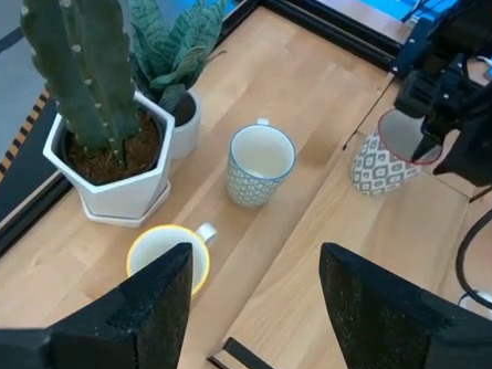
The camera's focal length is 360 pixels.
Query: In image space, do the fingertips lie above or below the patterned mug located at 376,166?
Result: The fingertips appear below the patterned mug located at 376,166 in the photo.
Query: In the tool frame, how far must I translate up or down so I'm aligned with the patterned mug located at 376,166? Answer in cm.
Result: Move 6.8 centimetres down.
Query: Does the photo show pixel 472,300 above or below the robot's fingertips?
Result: In the photo, pixel 472,300 is below the robot's fingertips.
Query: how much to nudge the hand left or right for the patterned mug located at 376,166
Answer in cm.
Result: It comes to 18.7 centimetres to the right.
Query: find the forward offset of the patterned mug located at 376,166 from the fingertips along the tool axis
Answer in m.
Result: Close to 0.348 metres.
